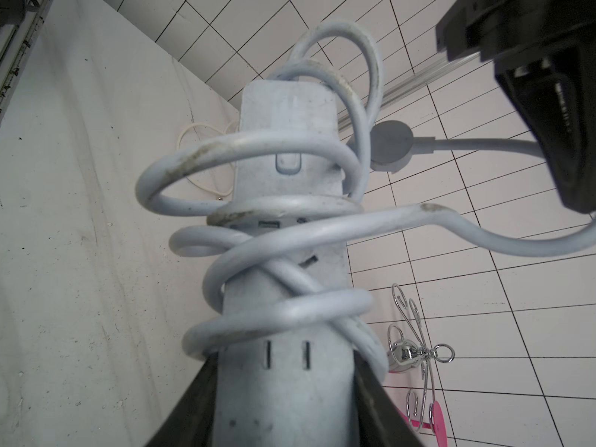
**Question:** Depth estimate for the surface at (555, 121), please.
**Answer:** 135 millimeters

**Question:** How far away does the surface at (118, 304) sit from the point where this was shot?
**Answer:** 348 millimeters

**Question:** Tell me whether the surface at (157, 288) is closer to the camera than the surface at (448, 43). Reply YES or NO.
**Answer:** NO

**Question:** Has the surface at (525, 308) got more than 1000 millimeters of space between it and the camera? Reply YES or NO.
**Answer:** NO

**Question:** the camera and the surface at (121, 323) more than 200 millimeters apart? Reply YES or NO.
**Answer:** YES

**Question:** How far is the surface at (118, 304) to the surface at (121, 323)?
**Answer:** 25 millimeters

